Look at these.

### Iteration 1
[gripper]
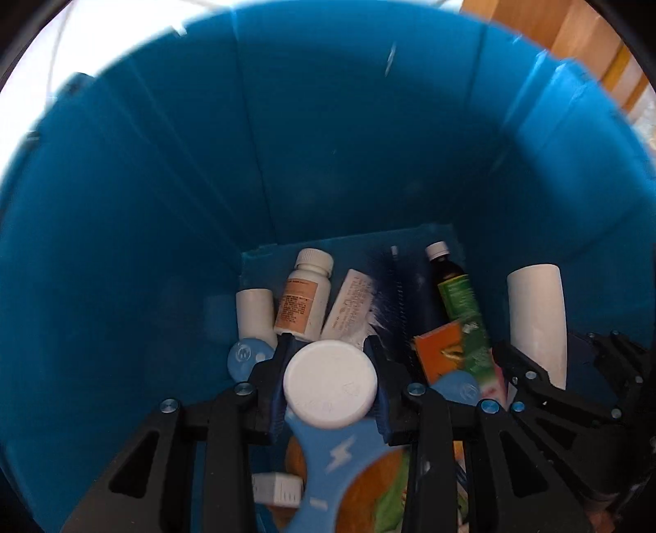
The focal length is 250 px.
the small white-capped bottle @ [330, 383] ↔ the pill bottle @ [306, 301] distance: 17.7 cm
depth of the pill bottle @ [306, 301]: 26.1 cm

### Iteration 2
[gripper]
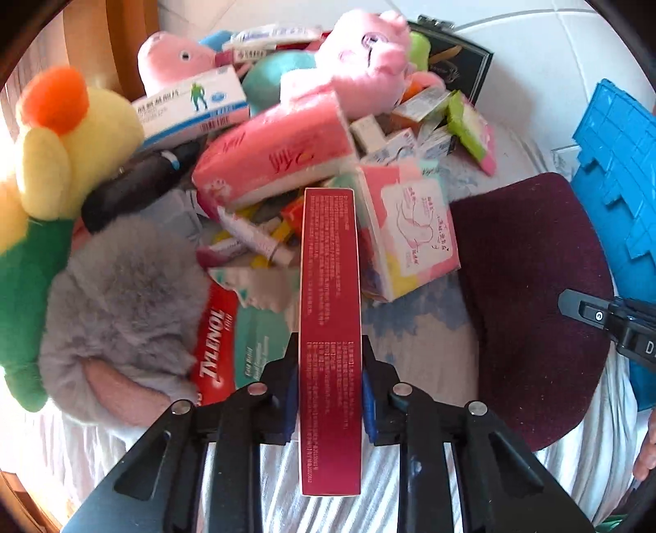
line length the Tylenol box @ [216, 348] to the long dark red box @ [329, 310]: 7.3 cm
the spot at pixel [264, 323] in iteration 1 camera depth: 26.2 cm
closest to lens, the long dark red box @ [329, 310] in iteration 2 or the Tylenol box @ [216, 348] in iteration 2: the long dark red box
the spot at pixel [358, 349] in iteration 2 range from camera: 9.7 cm
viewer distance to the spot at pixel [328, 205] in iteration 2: 11.6 cm
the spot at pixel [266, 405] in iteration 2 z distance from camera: 7.1 cm
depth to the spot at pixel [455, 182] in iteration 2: 26.0 cm
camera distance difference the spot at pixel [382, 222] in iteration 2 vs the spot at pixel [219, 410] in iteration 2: 6.2 cm
